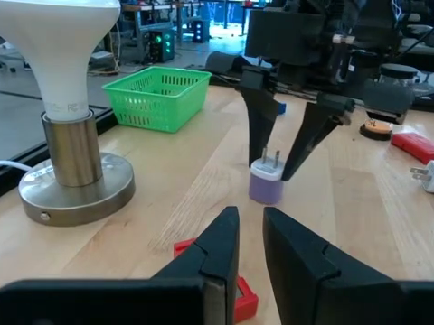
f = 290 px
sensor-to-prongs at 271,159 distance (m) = 0.280
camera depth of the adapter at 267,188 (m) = 0.270
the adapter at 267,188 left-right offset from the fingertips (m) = 0.031 to the right
